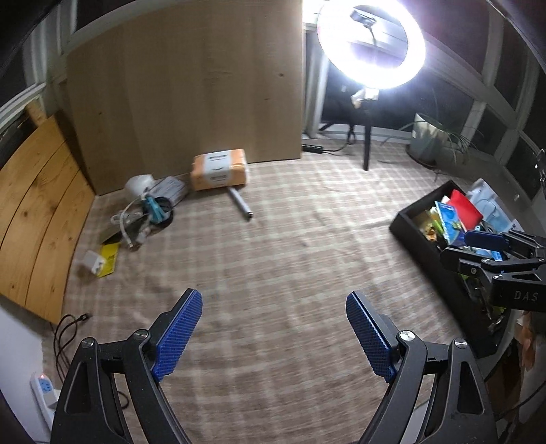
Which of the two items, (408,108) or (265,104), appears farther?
(408,108)

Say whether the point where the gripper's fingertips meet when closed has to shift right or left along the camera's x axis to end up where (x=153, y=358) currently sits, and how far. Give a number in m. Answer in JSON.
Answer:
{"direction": "left", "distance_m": 0.046}

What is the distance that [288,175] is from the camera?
467mm

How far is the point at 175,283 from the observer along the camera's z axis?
0.300 m

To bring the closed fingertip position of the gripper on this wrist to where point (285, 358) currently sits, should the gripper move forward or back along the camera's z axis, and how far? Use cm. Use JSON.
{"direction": "forward", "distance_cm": 11.2}

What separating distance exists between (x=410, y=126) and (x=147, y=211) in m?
0.860

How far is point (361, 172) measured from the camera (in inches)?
19.38

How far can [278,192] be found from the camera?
1.416ft

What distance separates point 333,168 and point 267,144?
0.572ft

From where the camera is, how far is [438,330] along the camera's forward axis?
9.83 inches

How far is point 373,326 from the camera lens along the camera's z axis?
0.256 feet

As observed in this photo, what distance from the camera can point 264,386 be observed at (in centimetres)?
21.8

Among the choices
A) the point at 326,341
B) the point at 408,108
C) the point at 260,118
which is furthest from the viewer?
the point at 408,108

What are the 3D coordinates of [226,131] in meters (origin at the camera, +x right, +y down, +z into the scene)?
(-0.099, -0.211, 0.410)

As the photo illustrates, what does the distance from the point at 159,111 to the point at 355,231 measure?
0.461m

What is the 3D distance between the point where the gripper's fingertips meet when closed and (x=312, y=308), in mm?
185

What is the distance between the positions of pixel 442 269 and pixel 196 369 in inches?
17.13

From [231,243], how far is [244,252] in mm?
29

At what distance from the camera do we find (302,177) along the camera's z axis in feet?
1.526

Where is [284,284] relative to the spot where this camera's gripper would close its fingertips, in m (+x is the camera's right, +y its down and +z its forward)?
(0.017, 0.049, 0.179)

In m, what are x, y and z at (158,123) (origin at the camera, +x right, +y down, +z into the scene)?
(-0.239, -0.221, 0.349)

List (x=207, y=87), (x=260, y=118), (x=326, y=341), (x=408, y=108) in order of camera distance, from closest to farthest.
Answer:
(x=326, y=341)
(x=207, y=87)
(x=260, y=118)
(x=408, y=108)

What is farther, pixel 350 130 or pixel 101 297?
pixel 350 130

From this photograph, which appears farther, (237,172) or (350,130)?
(350,130)

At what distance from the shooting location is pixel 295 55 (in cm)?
32.5

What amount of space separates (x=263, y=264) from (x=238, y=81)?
0.359 meters

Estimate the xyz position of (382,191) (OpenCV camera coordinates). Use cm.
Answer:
(26.5, -9.1, 45.3)
